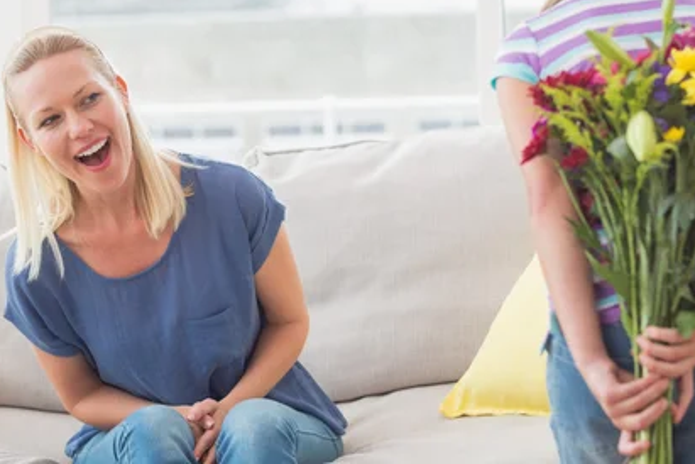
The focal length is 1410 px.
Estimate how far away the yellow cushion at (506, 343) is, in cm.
256.1
